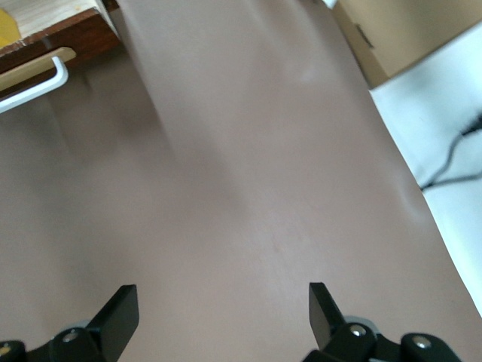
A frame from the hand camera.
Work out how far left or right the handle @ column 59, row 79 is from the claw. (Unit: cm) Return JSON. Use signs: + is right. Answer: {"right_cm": -23.0}
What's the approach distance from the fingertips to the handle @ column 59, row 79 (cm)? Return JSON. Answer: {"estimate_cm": 24.2}
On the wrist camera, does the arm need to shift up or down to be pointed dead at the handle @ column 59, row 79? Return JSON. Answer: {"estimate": "up"}
